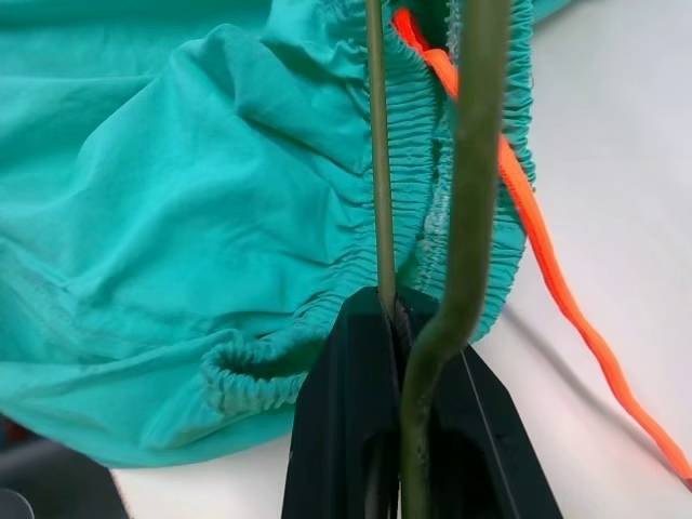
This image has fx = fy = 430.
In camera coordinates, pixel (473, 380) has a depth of 66 millimetres.
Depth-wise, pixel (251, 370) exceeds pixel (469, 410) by 46 millimetres.
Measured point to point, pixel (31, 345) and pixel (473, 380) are 127 millimetres apart.
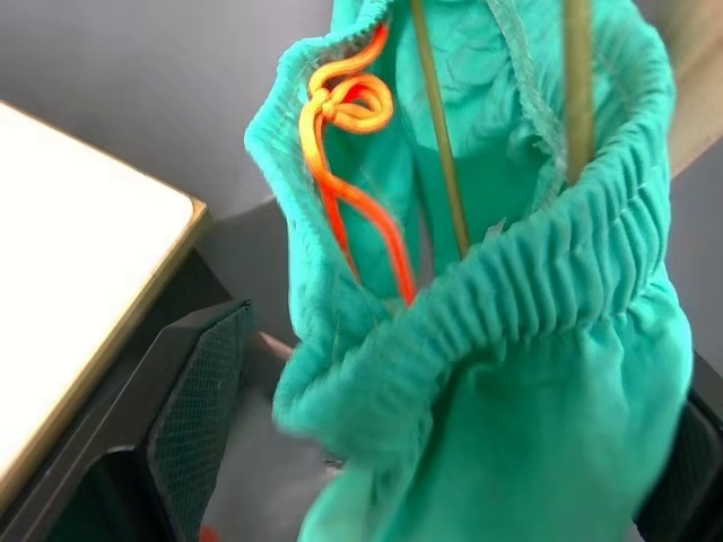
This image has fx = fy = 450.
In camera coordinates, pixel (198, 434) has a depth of 73 millimetres.
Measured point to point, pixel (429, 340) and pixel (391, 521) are 32 millimetres apart.
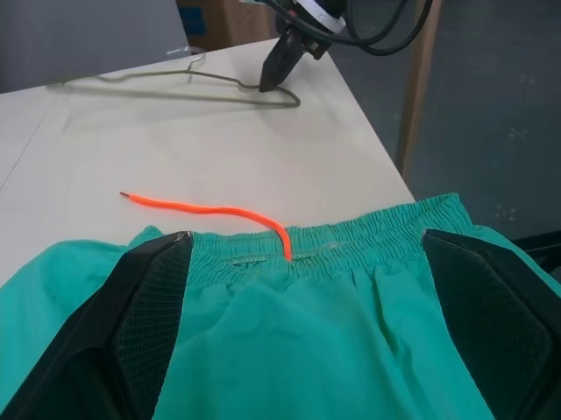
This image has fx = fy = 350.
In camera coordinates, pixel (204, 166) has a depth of 320 millimetres.
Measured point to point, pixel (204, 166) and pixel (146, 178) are 54 millimetres apart.
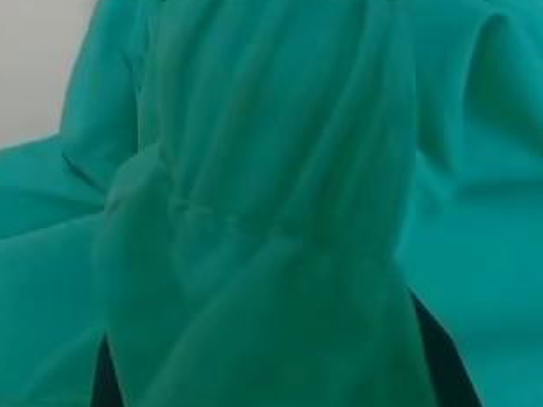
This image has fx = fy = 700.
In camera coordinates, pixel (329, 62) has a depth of 63 millimetres.
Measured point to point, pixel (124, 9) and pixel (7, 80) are 81 millimetres apart.
